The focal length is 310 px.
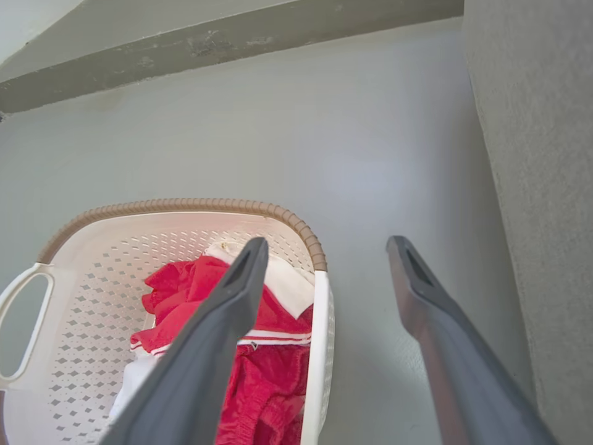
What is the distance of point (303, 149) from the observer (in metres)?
0.428

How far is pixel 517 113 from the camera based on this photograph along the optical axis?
172 millimetres

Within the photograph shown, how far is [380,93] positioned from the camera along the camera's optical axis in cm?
42.5

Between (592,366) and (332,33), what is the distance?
20.77 inches

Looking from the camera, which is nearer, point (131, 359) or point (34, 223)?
point (131, 359)

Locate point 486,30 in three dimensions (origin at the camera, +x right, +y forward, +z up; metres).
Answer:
(0.141, 0.210, 0.143)

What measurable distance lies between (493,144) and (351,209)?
0.180 m

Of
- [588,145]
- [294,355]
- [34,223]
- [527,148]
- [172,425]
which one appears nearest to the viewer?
[172,425]

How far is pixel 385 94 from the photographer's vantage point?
1.385ft

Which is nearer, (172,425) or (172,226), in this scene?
(172,425)

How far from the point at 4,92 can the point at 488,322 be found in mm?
965

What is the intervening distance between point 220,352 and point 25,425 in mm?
322

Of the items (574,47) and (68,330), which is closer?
(574,47)

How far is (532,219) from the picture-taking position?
0.164 meters

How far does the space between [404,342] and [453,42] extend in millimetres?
423

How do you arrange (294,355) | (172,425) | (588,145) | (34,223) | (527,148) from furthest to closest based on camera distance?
(34,223) → (294,355) → (527,148) → (588,145) → (172,425)

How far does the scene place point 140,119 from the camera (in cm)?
56.0

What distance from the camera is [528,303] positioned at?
0.578 ft

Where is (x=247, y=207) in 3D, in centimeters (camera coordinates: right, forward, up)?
(-4.0, 25.0, 1.2)

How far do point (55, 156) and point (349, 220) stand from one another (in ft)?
1.931

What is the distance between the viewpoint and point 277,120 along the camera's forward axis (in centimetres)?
46.4

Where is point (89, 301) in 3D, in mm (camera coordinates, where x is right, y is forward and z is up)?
(-227, 340, -87)

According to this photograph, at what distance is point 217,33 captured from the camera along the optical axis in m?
0.502
